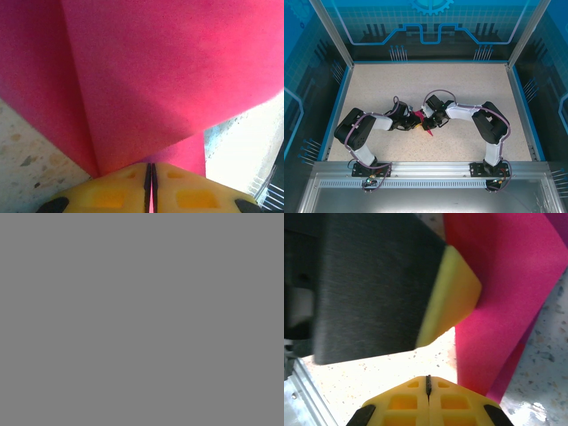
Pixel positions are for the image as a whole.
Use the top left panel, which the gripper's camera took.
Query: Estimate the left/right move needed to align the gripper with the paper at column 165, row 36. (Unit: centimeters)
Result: right by 0.5
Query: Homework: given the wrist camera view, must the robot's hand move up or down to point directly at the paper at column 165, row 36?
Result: up
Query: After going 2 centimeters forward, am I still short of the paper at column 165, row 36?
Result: No
